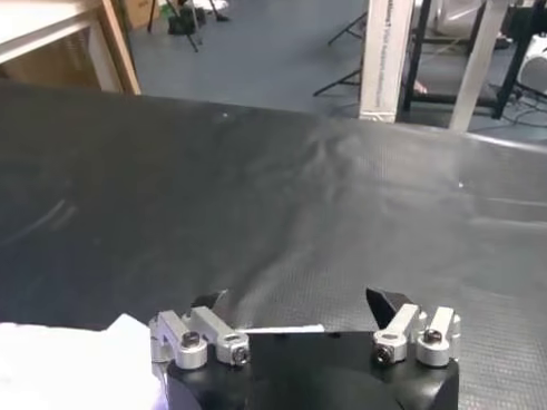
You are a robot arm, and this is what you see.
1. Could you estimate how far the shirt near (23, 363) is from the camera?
22.2 cm
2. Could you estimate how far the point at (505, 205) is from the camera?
32.4 cm
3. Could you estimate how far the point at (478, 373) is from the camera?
21.6 cm
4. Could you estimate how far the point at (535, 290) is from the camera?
25.7 cm
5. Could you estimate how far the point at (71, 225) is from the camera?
33.1 cm
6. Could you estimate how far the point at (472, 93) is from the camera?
120.8 cm
